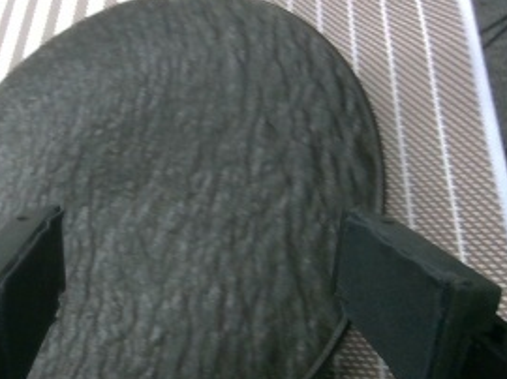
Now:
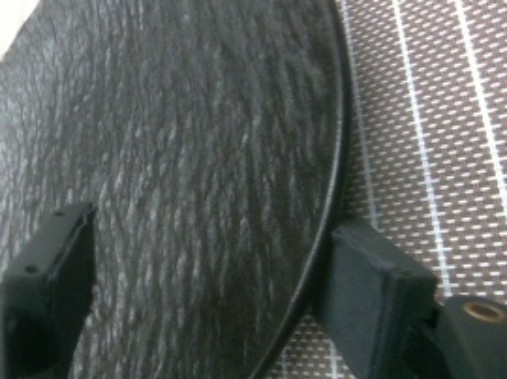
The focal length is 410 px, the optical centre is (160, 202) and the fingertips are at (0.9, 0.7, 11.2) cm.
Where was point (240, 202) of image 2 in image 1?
[278, 251]
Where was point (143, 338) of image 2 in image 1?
[171, 354]
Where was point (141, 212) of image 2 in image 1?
[170, 243]
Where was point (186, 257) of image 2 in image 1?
[219, 289]
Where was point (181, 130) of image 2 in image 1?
[217, 179]
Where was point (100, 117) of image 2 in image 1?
[126, 147]
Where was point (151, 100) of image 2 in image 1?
[186, 145]
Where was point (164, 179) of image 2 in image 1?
[196, 217]
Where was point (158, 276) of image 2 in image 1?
[187, 302]
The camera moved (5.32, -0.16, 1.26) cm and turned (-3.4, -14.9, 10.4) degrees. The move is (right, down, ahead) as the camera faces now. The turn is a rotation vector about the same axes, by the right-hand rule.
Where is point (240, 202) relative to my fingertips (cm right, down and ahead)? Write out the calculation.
Match in image 1: (278, 251)
Lens distortion: small
Corrected for the turn = (278, 251) rotated by (3.4, 14.9, -10.4) degrees = (410, 196)
Parallax in x = 410 - 240 = 170 px
Pixels from centre = 410 - 160 = 250 px
Depth = (focal length · move right - pixels from centre · move ahead) / parallax = (410 · 5.32 - 250 · 1.26) / 170 = (2181.2 - 315) / 170 = 1866.2 / 170 = 11.0 cm
Right of the camera = (x - centre x) · depth / focal length = (240 - 160) · 11.0 / 410 = 2.1 cm
Down from the camera = (y - centre y) · depth / focal length = (202 - 202) · 11.0 / 410 = 0.0 cm
From the fingertips = (right, down, depth) - fingertips = (2.1, 0.0, 11.0) - (0.9, 0.7, 11.2) = (1.2, -0.7, -0.2) cm
If I closed now, would that point be between the fingertips? yes
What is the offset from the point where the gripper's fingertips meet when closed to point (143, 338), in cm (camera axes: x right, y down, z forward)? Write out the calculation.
Match in image 1: (171, 354)
Lens distortion: small
Corrected for the turn = (171, 354) rotated by (3.4, 14.9, -10.4) degrees = (306, 319)
Parallax in x = 306 - 143 = 163 px
Pixels from centre = 306 - 160 = 146 px
Depth = (focal length · move right - pixels from centre · move ahead) / parallax = (410 · 5.32 - 146 · 1.26) / 163 = (2181.2 - 183.96) / 163 = 1997.24 / 163 = 12.3 cm
Right of the camera = (x - centre x) · depth / focal length = (143 - 160) · 12.3 / 410 = -0.5 cm
Down from the camera = (y - centre y) · depth / focal length = (338 - 202) · 12.3 / 410 = 4.1 cm
From the fingertips = (right, down, depth) - fingertips = (-0.5, 4.1, 12.3) - (0.9, 0.7, 11.2) = (-1.4, 3.4, 1.1) cm
If I closed now, would that point be between the fingertips? no
